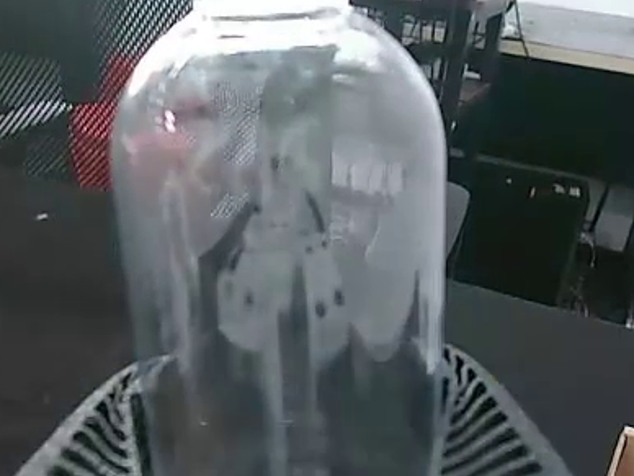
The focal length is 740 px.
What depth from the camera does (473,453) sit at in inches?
4.02

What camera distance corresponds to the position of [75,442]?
0.10m

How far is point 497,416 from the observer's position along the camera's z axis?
10.6 centimetres

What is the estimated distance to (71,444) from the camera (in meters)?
0.10
